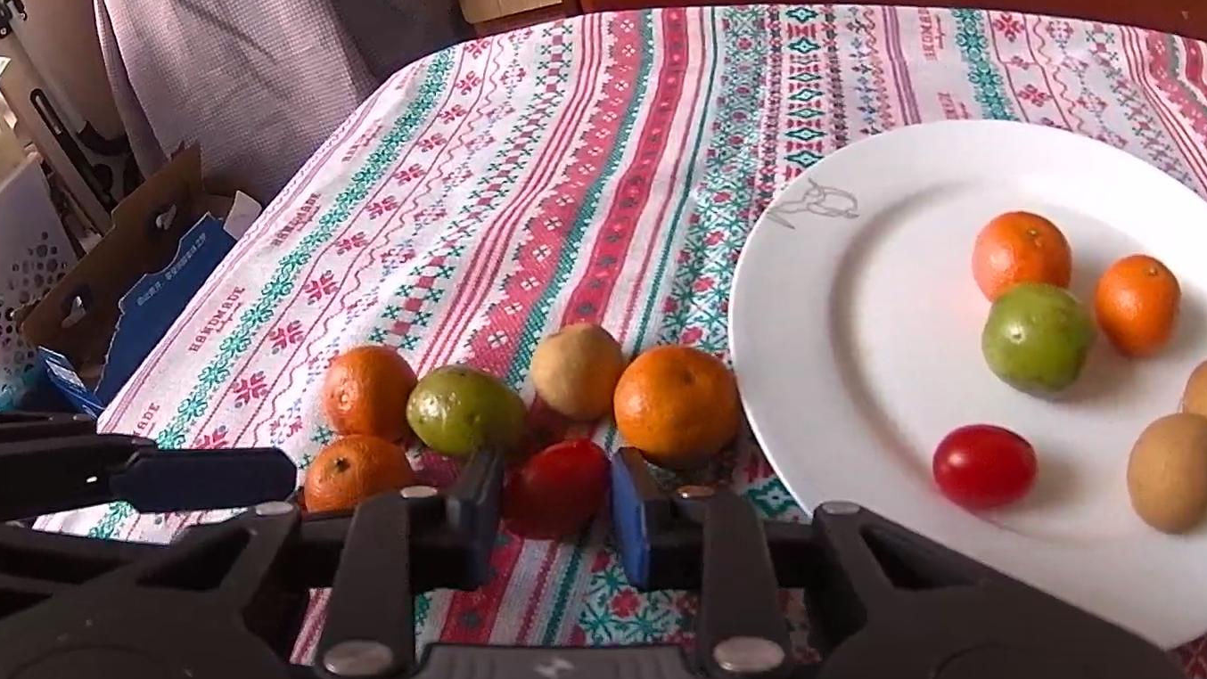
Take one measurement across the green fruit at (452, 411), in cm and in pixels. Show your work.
True size ≈ 3.5 cm
Edge pixels: (406, 411), (526, 411)
Apparent size = 526 − 406 = 120 px
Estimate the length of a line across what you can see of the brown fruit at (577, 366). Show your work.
True size ≈ 2.7 cm
Edge pixels: (561, 417), (592, 324)
Apparent size = √((592 − 561)² + (417 − 324)²) = 98 px
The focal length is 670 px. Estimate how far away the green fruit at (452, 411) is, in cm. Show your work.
Distance = focal length × true size / apparent size = 670 × 3.5 / 120 = 19.5 cm
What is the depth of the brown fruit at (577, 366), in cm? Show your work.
Distance = focal length × true size / apparent size = 670 × 2.7 / 98 = 18.5 cm
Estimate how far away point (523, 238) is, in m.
0.26
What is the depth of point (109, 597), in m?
0.06
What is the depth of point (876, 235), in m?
0.20
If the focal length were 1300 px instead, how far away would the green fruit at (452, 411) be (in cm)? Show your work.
Distance = focal length × true size / apparent size = 1300 × 3.5 / 120 = 37.9 cm
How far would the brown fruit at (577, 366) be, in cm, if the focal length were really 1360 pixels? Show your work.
Distance = focal length × true size / apparent size = 1360 × 2.7 / 98 = 37.5 cm
